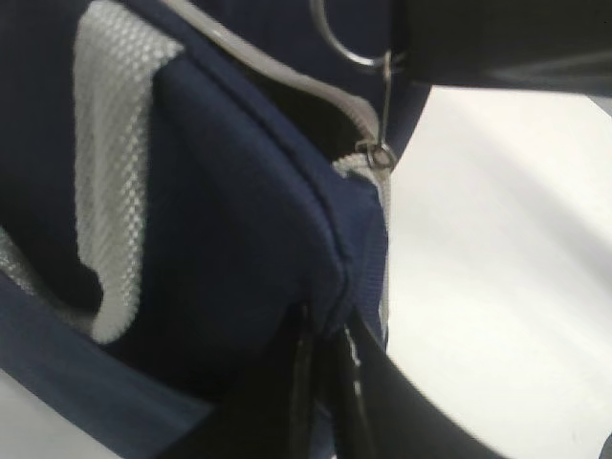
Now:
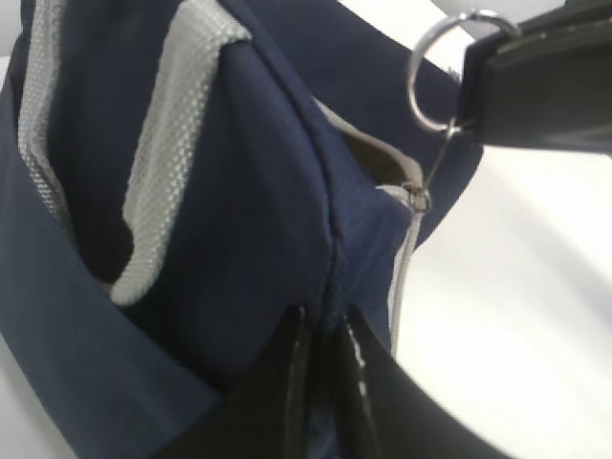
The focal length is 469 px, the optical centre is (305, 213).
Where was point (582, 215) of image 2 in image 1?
[570, 171]
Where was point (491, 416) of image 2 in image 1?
[483, 393]
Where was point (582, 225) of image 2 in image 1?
[571, 181]
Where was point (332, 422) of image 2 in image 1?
on the gripper
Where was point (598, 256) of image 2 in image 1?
[588, 214]
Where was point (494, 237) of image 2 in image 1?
[480, 202]
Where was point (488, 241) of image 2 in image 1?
[473, 206]
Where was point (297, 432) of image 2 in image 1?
on the gripper
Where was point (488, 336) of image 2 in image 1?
[477, 308]
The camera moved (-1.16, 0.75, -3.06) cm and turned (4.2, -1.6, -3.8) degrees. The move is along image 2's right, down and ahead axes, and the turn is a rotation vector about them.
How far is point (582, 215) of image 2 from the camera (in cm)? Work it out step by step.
Same point in image 1: (570, 171)
Lens distortion: small
Corrected for the turn = (570, 171) rotated by (-4.2, 1.6, 3.8) degrees = (588, 223)
Disparity in y = 223 − 215 = 8 px, too small to triangulate
Depth by eye ≈ 48.6 cm
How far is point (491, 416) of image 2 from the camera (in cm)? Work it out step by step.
Same point in image 1: (483, 393)
Lens distortion: small
Corrected for the turn = (483, 393) rotated by (-4.2, 1.6, 3.8) degrees = (490, 448)
Disparity in y = 448 − 416 = 32 px
Pixels from centre = 448 − 213 = 235 px
Depth = (focal length × move down − pixels from centre × move ahead) ÷ disparity = (469 × 0.75 − 235 × (-3.06)) ÷ 32 = (351.75 − (-719.1)) ÷ 32 = 1070.85 ÷ 32 = 33.5 cm
